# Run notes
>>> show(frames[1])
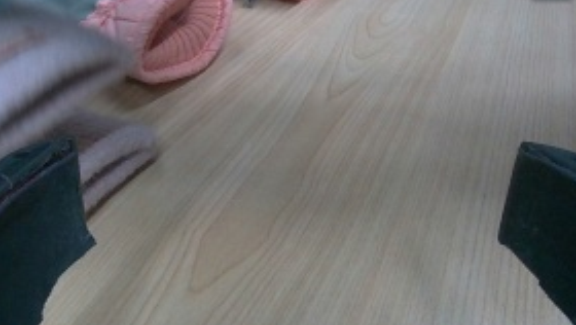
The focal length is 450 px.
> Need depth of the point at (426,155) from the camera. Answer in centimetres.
20.3
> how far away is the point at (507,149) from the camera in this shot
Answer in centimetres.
20.5
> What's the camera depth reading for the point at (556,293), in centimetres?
8.6
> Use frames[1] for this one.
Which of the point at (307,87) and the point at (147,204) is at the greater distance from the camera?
point at (307,87)
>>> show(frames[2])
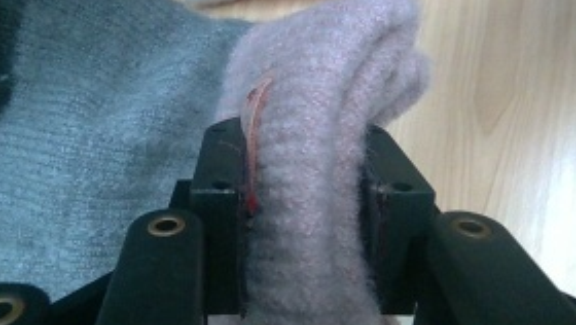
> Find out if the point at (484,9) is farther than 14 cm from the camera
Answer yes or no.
yes
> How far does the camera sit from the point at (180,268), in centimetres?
6.1
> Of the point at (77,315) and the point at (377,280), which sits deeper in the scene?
point at (377,280)
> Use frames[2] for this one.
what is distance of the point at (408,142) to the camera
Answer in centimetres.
30.4
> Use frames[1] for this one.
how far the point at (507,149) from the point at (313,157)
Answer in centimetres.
8.5
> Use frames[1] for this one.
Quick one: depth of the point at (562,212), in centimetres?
8.2
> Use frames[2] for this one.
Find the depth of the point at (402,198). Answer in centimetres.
7.7
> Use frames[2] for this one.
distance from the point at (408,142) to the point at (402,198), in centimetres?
23.6
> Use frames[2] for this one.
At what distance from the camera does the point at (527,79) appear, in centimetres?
29.4
